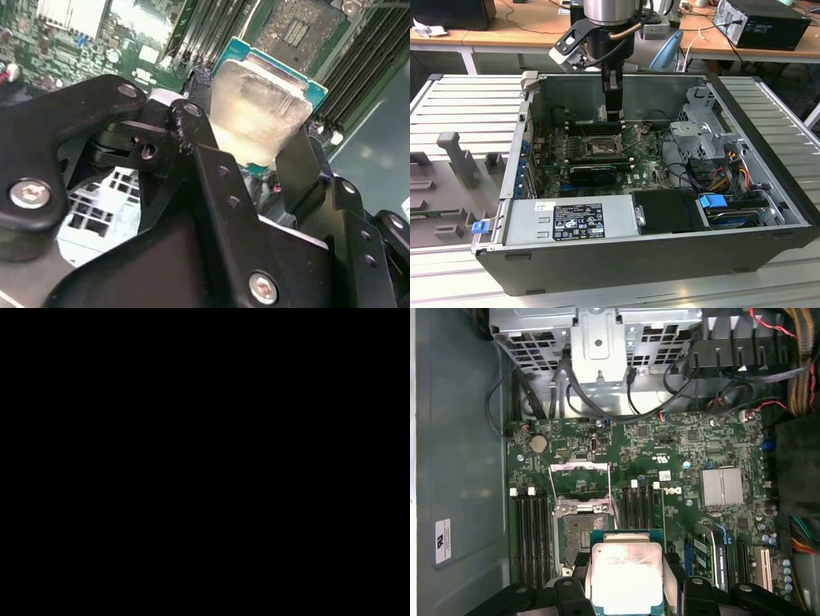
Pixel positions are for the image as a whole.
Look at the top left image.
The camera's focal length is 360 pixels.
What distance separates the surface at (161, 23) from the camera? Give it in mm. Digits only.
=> 269
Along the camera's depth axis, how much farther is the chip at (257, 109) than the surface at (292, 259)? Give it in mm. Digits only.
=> 61
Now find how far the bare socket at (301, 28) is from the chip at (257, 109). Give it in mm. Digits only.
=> 147
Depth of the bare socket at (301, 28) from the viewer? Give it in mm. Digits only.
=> 257
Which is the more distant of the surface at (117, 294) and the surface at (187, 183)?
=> surface at (187, 183)
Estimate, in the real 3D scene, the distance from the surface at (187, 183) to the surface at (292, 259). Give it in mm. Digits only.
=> 30
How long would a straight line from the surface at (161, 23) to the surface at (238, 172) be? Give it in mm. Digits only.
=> 211
